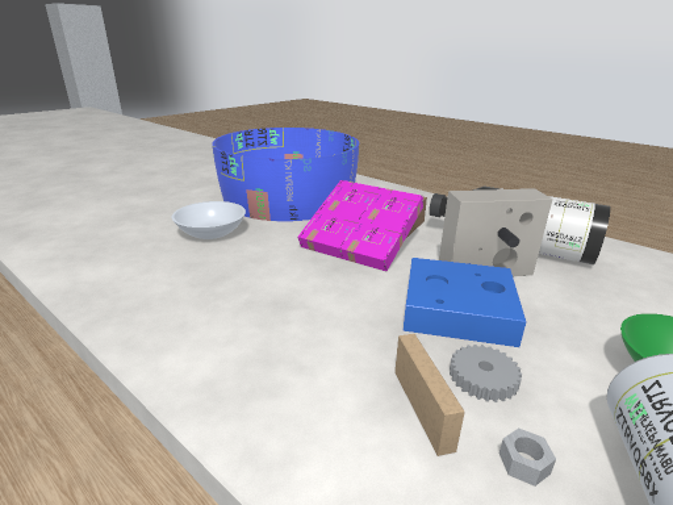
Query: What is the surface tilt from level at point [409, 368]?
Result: about 89 deg
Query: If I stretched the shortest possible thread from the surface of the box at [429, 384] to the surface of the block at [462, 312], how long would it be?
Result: about 50 millimetres
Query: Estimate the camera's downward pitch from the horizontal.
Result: about 27 deg
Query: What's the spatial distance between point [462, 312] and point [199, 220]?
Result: about 370 millimetres
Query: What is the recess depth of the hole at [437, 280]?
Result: about 4 millimetres
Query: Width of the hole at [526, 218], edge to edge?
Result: about 14 millimetres
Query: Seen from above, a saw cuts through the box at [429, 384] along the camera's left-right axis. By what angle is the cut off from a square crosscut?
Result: about 14 deg
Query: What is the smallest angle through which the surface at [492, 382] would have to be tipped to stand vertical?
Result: about 89 deg
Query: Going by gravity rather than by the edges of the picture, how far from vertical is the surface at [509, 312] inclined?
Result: about 89 deg
